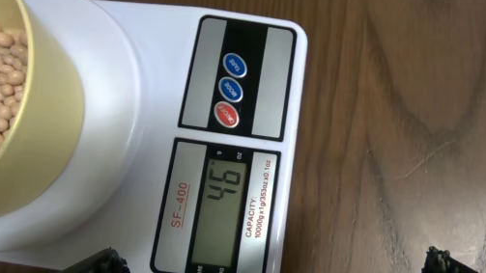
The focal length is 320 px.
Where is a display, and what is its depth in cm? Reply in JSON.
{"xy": [226, 172], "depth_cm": 16.1}
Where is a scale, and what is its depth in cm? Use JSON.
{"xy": [168, 193], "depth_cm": 15.8}
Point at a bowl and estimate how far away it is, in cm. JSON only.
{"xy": [30, 160], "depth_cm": 11.5}
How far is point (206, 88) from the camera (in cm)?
16.9
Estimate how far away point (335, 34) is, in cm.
19.4
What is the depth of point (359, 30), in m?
0.19
